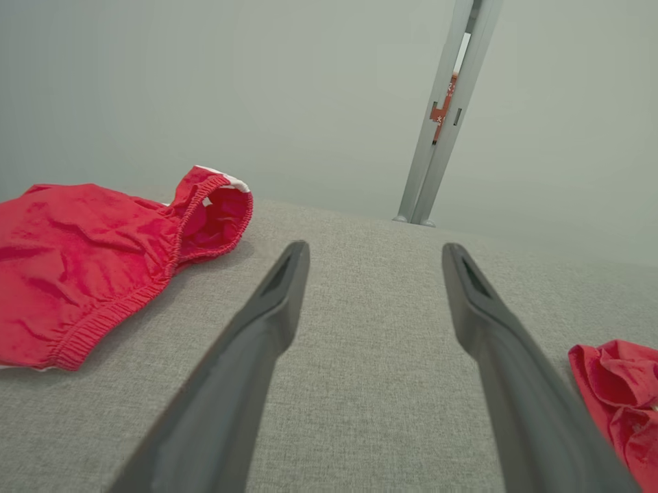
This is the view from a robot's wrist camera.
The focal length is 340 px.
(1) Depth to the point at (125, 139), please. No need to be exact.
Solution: Close to 0.72 m.
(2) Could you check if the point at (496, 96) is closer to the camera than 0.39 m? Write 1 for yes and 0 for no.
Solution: 0
